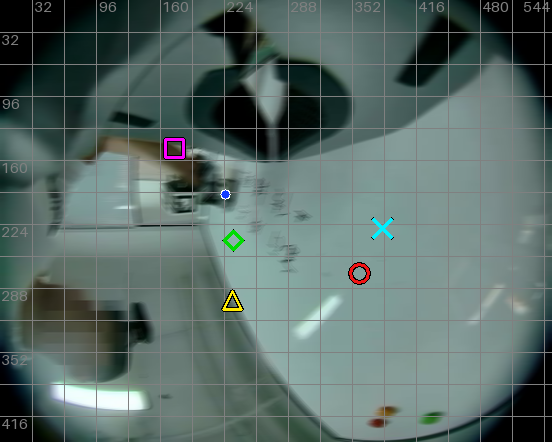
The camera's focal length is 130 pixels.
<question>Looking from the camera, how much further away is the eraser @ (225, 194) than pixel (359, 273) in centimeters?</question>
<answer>26.9 centimeters</answer>
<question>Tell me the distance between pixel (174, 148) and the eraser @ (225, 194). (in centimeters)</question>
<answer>20.1 centimeters</answer>
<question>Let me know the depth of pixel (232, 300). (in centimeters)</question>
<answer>47.4 centimeters</answer>
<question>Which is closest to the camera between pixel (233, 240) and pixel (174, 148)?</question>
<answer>pixel (174, 148)</answer>
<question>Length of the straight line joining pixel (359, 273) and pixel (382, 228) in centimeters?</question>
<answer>6.0 centimeters</answer>
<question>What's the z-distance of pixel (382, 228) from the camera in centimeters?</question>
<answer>11.7 centimeters</answer>
